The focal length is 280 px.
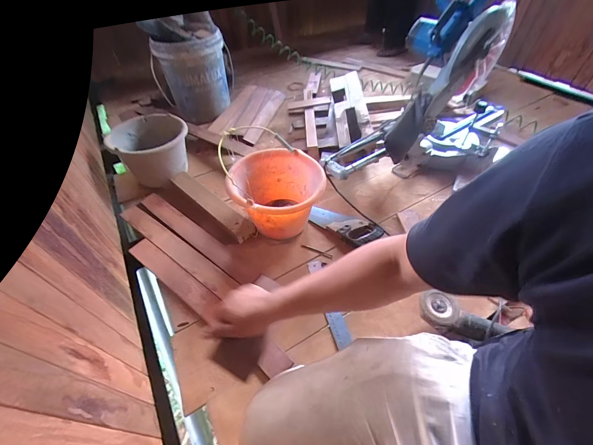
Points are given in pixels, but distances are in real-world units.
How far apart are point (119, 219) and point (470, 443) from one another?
42.90 inches

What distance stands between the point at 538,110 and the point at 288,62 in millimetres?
1395

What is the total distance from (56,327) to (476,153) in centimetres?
128.9

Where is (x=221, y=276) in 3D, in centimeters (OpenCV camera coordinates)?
(-21.9, 15.5, 82.0)

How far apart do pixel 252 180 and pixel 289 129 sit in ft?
1.80

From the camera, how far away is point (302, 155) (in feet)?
2.86

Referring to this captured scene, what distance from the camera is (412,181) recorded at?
1.07 meters

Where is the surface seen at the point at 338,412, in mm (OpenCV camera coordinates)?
(52, 236, 353)

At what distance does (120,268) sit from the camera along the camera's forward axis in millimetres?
802

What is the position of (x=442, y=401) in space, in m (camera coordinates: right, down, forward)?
(0.173, 0.212, 0.339)

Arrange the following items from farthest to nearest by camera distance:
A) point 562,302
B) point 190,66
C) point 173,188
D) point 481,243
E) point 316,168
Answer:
point 190,66
point 173,188
point 316,168
point 481,243
point 562,302

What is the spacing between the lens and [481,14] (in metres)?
0.89

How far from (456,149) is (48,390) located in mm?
1286

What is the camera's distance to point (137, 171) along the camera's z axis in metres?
1.03

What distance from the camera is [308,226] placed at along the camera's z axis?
36.92 inches

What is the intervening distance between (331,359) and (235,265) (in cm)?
48.5

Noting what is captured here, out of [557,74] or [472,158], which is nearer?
[472,158]

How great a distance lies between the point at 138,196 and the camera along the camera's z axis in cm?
111.9

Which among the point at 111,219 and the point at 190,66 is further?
the point at 190,66

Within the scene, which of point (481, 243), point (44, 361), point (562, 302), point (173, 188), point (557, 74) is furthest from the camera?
point (557, 74)

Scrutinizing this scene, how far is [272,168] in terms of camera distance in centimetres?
96.2

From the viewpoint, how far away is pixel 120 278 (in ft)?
2.48

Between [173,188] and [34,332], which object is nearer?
[34,332]
